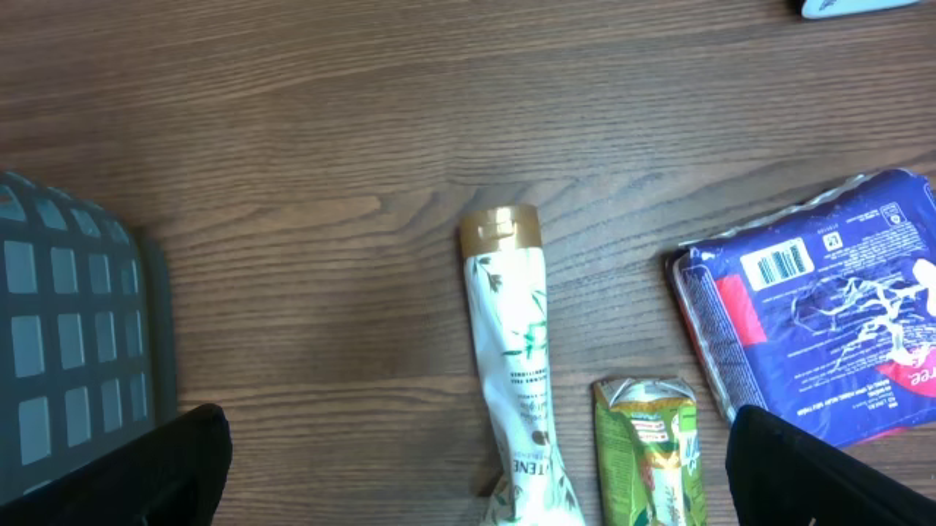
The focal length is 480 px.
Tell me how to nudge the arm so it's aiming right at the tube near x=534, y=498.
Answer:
Right by 35 mm; down by 147 mm.
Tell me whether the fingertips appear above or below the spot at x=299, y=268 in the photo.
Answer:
Below.
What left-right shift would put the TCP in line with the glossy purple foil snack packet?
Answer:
Right by 173 mm.
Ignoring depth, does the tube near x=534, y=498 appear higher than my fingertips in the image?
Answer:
No.
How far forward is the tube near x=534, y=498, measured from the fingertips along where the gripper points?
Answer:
Around 98 mm.
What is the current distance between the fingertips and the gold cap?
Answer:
Around 182 mm.
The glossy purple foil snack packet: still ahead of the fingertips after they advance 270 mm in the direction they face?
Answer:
No.
